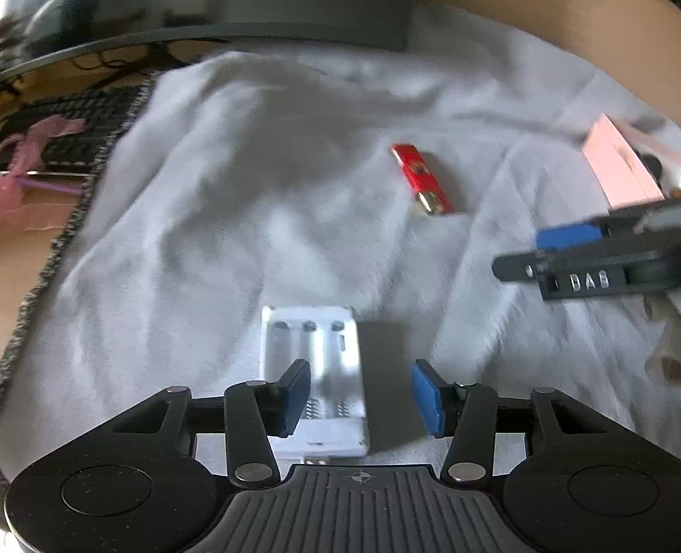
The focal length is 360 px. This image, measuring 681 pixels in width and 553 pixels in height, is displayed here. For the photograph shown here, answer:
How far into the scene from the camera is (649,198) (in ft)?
0.825

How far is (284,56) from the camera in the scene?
0.379m

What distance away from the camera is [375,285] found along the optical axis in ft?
0.725

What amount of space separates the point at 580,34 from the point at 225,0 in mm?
463

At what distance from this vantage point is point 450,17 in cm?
35.1

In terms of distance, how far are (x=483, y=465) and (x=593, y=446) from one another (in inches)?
1.02

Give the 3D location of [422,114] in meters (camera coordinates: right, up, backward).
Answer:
(0.092, 0.186, -0.379)

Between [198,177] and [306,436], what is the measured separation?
0.194m

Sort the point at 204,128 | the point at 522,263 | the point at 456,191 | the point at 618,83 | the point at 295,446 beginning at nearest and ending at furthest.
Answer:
the point at 295,446 → the point at 522,263 → the point at 204,128 → the point at 456,191 → the point at 618,83

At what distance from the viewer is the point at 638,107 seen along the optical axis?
0.342m

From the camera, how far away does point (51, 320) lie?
18.0 cm

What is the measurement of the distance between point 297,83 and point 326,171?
11.7 cm

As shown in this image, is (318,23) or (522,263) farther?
(318,23)

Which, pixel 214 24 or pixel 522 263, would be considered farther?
pixel 214 24

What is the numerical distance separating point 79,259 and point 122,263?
0.041 meters

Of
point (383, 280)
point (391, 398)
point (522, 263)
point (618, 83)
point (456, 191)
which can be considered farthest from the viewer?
point (618, 83)

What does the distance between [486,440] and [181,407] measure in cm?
7.3

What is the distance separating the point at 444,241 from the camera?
253 millimetres

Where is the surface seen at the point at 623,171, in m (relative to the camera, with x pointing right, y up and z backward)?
(0.311, 0.119, -0.297)

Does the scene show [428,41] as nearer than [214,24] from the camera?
No

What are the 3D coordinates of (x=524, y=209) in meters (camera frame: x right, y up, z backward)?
(0.163, 0.061, -0.290)

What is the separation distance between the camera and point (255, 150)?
26.5 centimetres

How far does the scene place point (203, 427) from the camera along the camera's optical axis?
0.288 ft
